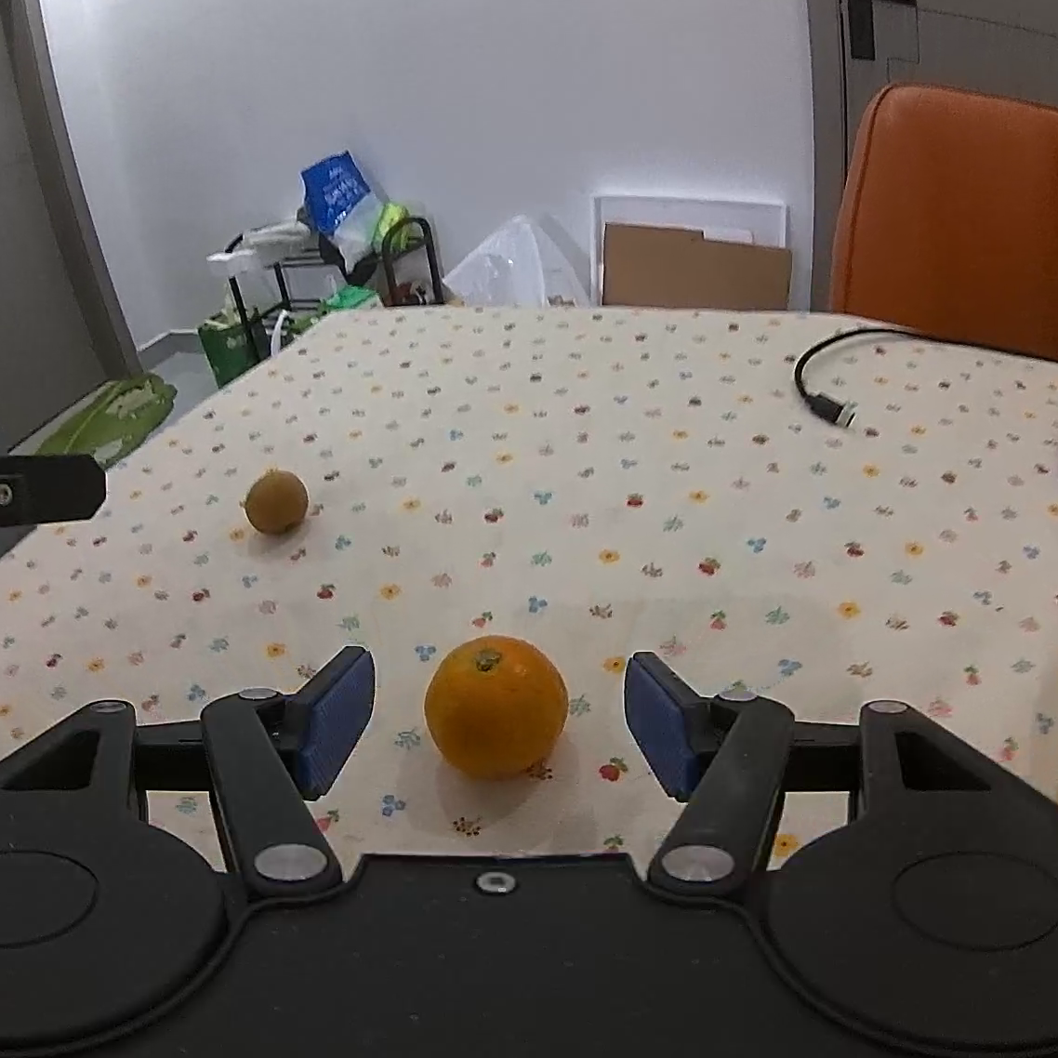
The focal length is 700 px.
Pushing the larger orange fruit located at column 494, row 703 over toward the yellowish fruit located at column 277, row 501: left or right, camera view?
left
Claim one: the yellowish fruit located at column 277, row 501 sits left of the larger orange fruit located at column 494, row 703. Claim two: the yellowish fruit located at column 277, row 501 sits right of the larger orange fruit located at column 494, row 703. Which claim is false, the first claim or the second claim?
the second claim
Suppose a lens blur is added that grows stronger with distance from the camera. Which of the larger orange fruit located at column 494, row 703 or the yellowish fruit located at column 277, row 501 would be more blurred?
the yellowish fruit
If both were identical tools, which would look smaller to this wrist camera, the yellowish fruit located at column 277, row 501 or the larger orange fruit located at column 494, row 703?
the yellowish fruit
